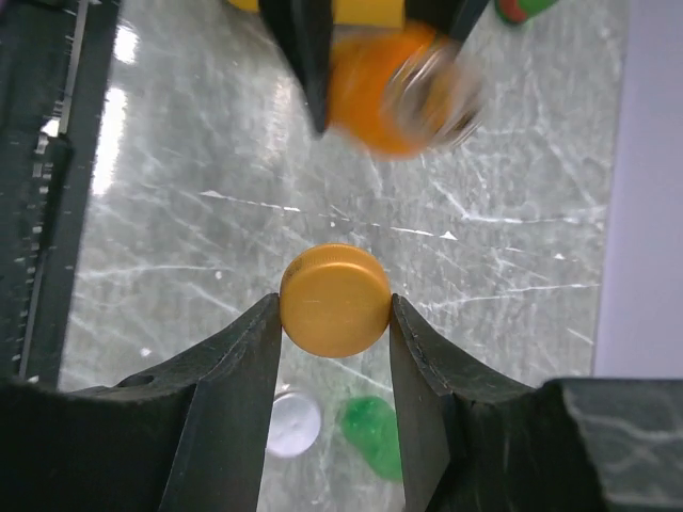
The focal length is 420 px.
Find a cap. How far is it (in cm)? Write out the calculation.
Pixel: (335, 300)
Endpoints: (280, 300), (391, 300)
Apparent size = 391 − 280 = 111 px
Real size ≈ 3.7 cm
Depth = focal length × real size / apparent size = 420 × 3.7 / 111 = 14.0 cm
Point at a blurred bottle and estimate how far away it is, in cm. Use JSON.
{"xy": [400, 92], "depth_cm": 18.0}
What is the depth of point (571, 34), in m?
0.64
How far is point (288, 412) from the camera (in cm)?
35.1
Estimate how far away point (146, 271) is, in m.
0.43
